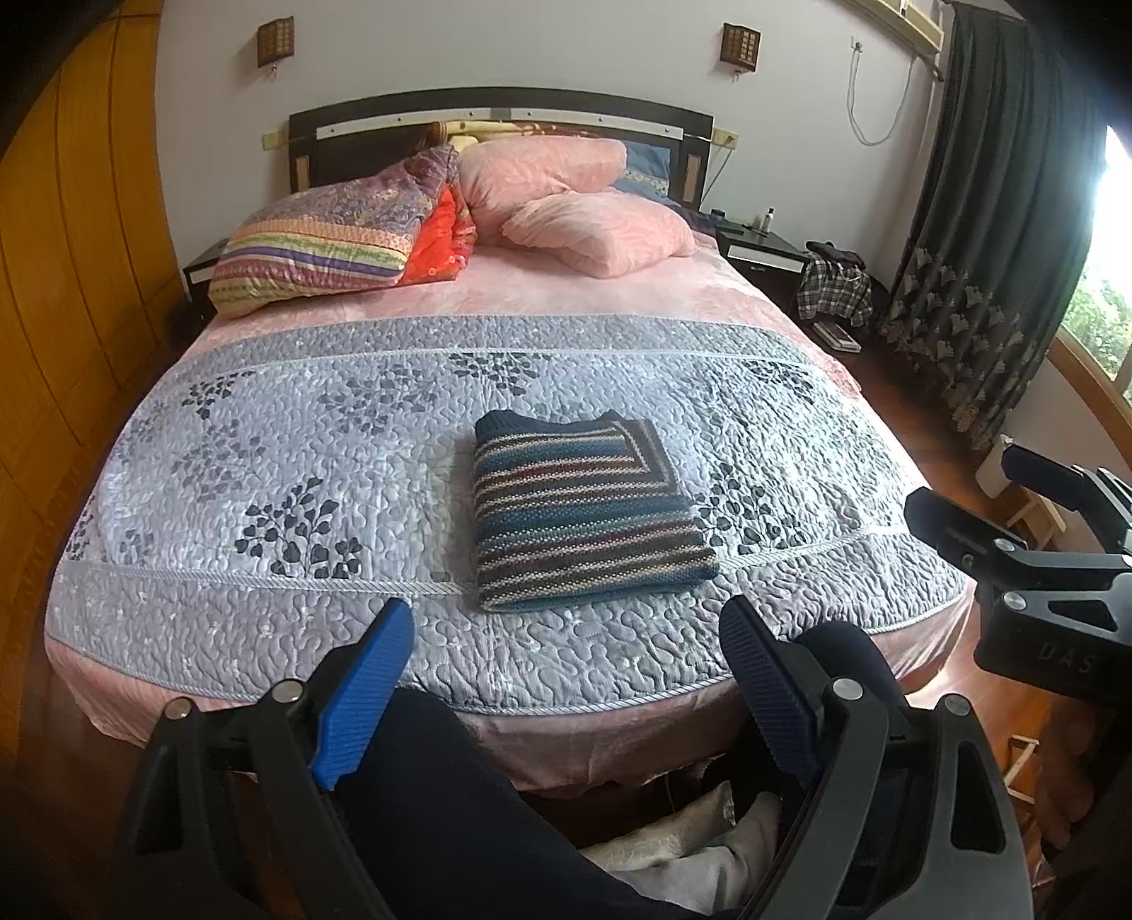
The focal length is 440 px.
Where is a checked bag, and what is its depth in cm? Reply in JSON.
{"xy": [835, 291], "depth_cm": 197.4}
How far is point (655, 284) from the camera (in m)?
1.122
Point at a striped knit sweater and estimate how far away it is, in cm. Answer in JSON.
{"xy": [580, 514], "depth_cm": 48.7}
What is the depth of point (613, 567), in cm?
45.9
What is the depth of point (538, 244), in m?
1.096
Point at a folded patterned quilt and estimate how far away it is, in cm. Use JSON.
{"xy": [332, 241], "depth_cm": 78.1}
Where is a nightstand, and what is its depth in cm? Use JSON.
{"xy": [764, 245], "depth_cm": 172.4}
